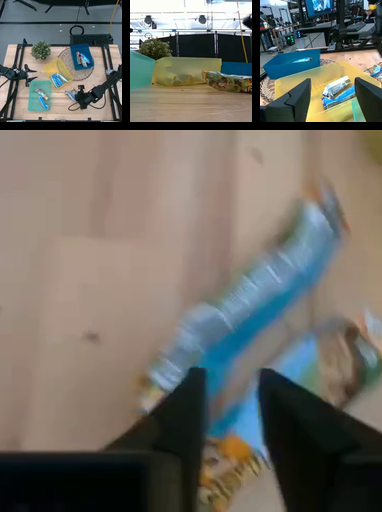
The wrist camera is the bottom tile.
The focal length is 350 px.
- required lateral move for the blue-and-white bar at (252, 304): right
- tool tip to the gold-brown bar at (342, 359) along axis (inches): 3
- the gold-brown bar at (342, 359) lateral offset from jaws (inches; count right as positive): +3
